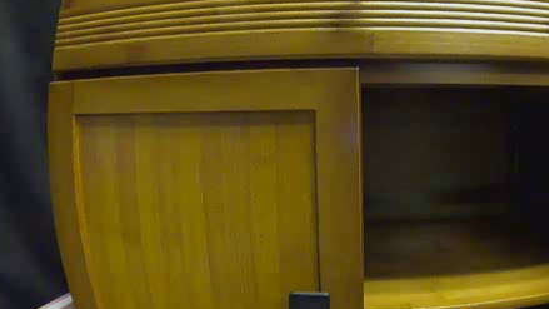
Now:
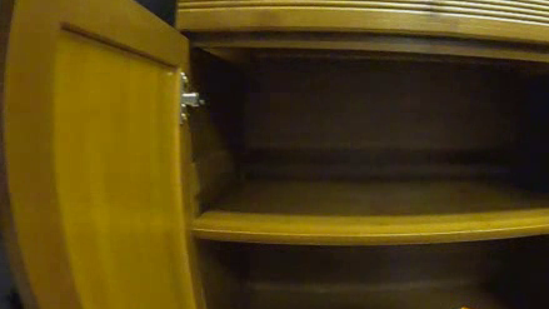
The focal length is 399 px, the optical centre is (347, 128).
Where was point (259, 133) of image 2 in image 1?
hidden
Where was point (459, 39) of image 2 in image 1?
[385, 61]
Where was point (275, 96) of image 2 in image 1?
hidden
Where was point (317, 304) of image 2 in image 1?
out of view
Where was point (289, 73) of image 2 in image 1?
hidden
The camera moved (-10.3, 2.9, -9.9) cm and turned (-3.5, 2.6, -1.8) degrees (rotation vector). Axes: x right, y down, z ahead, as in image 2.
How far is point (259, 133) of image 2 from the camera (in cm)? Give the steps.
Match in image 1: hidden, so can't triangulate
Estimated depth ≈ 77.0 cm
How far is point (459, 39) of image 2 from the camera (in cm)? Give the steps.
Match in image 1: (385, 61)
Lens distortion: too large to triangulate
Estimated depth ≈ 39.5 cm
